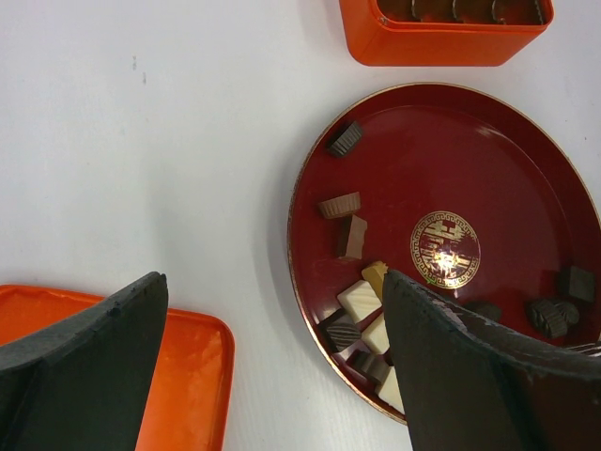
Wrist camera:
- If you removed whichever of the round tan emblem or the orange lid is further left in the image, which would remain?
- the round tan emblem
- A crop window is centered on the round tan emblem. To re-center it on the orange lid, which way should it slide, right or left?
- left
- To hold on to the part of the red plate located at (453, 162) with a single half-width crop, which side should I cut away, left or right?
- left
